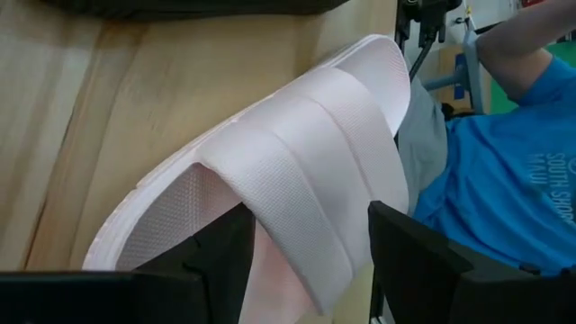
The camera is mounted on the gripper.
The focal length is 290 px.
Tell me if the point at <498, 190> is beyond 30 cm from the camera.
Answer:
Yes
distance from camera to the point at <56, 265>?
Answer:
10.2 cm
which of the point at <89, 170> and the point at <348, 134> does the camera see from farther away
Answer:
The point at <348, 134>
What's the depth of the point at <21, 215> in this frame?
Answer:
9.6 cm
